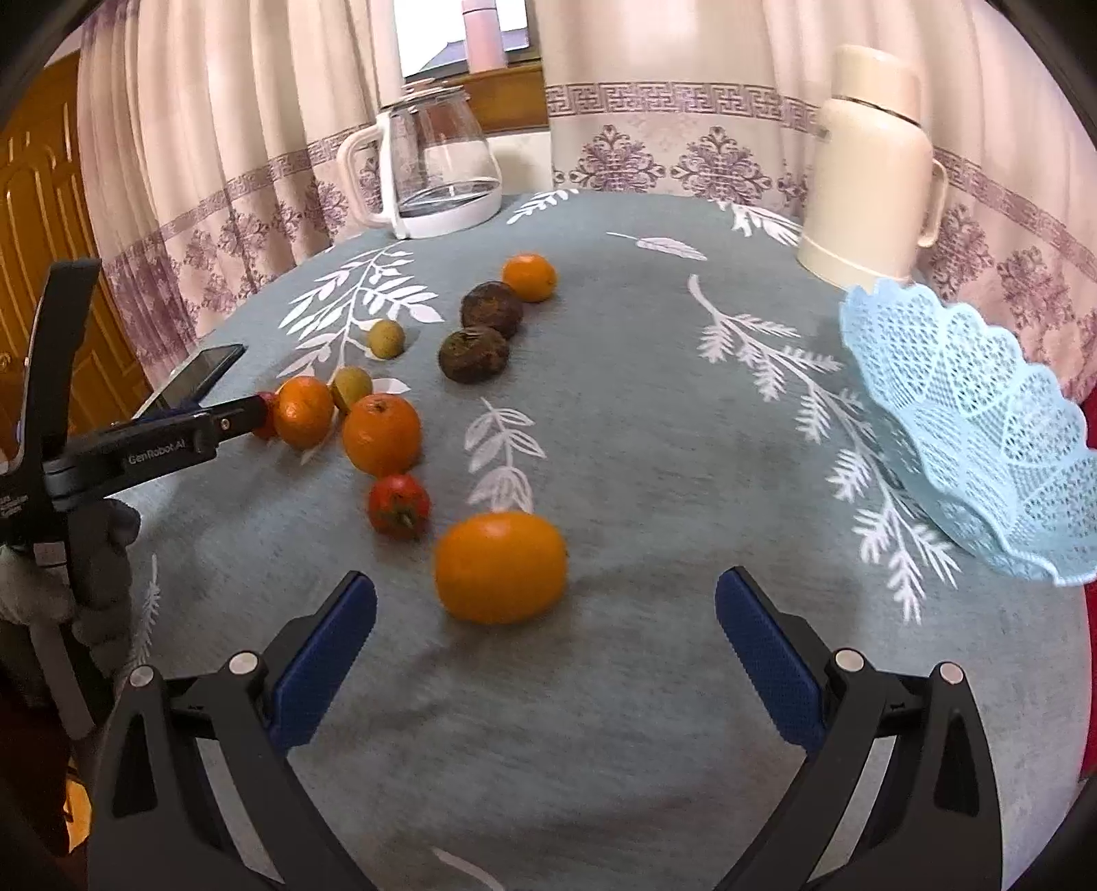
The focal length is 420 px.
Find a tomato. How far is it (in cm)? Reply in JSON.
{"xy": [398, 506], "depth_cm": 15.6}
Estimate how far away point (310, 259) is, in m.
0.448
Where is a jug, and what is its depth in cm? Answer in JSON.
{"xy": [439, 175], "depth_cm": 42.8}
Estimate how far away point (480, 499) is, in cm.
17.7
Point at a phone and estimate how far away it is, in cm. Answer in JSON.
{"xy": [211, 363], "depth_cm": 29.3}
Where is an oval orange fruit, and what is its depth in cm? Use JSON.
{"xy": [500, 567], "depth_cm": 12.3}
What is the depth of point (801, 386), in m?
0.205
